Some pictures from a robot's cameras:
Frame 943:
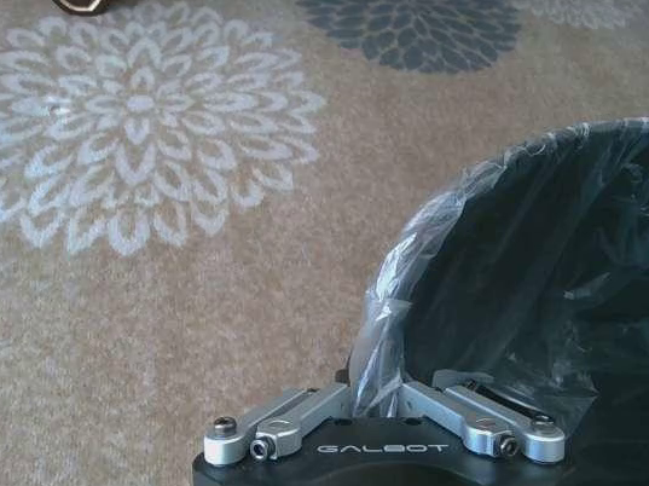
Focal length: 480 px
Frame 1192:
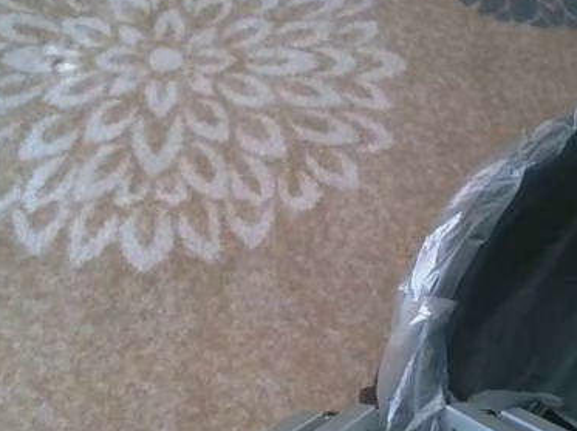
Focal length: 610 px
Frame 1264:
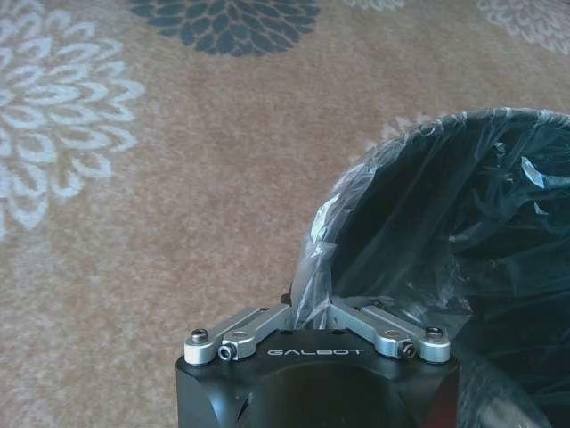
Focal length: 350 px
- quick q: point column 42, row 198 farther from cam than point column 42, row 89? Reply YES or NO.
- NO
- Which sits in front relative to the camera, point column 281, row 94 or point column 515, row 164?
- Point column 515, row 164
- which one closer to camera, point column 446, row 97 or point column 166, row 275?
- Point column 166, row 275
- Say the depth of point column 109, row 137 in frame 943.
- About 0.563 meters
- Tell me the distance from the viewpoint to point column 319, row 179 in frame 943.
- About 0.560 meters
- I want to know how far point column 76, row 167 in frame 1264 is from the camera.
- About 0.449 meters
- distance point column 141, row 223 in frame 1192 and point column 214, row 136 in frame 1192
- About 0.104 meters
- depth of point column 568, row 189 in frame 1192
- About 0.186 meters
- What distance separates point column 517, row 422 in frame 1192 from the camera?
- About 0.146 meters
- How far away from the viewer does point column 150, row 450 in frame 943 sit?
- About 0.377 meters
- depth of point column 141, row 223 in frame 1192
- About 0.511 meters
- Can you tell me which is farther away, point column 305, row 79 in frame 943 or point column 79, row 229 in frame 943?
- Point column 305, row 79 in frame 943
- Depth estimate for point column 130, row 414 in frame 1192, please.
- About 0.430 meters
